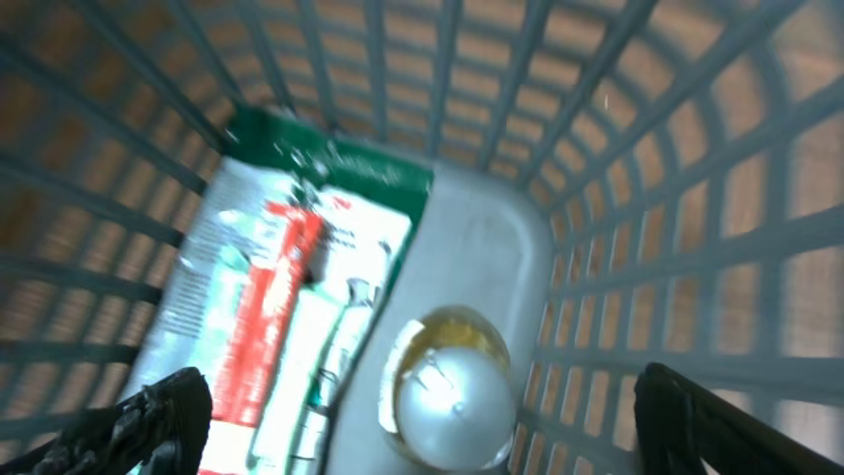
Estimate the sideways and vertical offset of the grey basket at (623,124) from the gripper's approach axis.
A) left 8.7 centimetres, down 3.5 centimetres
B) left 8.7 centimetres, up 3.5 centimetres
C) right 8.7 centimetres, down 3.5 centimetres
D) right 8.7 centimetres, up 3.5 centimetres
D) right 8.7 centimetres, up 3.5 centimetres
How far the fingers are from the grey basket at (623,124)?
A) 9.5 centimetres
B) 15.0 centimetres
B) 15.0 centimetres
